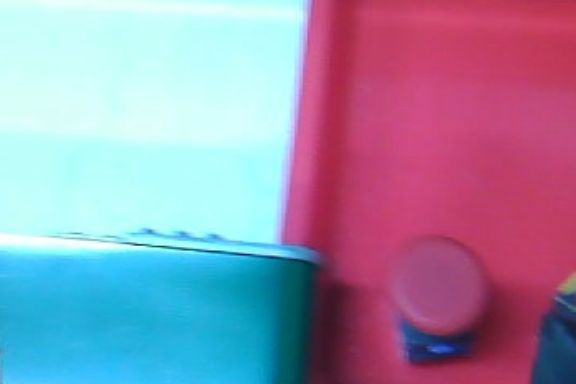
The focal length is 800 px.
If you cut the picture in two and binned the half without the red button near x=440, y=283, which half, right or left, did you bin?

left

Would rotating the camera to the right push the red tray near x=549, y=104 further from the centre of view?

no

